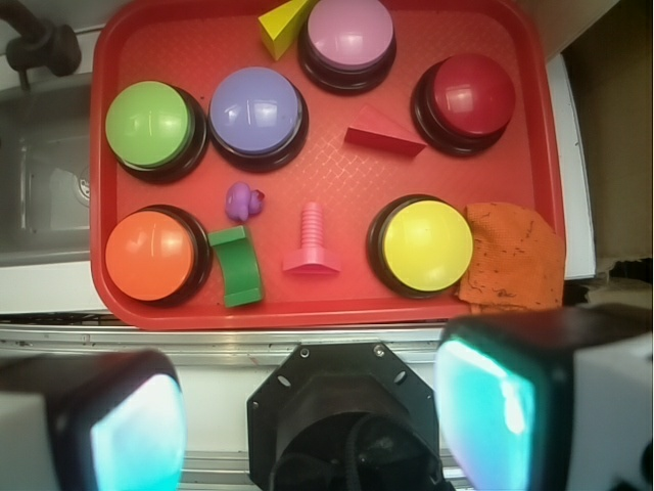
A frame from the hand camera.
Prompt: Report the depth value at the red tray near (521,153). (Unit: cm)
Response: 30.6 centimeters

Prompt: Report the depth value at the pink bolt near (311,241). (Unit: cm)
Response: 27.6 centimeters

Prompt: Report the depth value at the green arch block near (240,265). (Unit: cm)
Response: 27.7 centimeters

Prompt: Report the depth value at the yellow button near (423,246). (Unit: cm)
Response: 26.0 centimeters

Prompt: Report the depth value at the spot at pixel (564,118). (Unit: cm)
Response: 32.1 centimeters

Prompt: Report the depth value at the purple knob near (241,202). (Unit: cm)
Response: 27.3 centimeters

